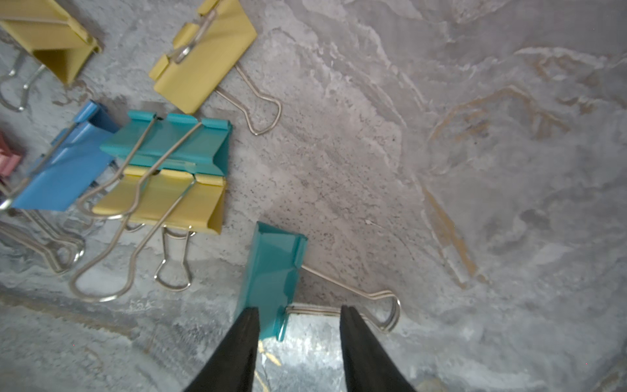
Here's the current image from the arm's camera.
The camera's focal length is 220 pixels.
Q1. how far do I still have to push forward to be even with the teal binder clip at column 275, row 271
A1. 10 millimetres from the fingertips.

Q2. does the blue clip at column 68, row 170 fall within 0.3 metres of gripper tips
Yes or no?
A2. yes

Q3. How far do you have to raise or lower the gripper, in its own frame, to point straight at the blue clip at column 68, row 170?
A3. The gripper's vertical error to the blue clip at column 68, row 170, expressed in its own frame, is 50 millimetres up.

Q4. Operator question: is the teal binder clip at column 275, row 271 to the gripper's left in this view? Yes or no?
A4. yes

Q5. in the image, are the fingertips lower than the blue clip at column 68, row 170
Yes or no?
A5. Yes.

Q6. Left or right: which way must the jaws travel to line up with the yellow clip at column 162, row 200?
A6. Left!

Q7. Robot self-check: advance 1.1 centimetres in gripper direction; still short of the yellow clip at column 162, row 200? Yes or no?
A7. yes

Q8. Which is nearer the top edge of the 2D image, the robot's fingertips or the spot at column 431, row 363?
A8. The robot's fingertips are closer to the top edge than the spot at column 431, row 363.

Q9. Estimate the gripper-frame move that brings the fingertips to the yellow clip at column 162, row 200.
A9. Move 64 millimetres left, 40 millimetres up and 25 millimetres forward.

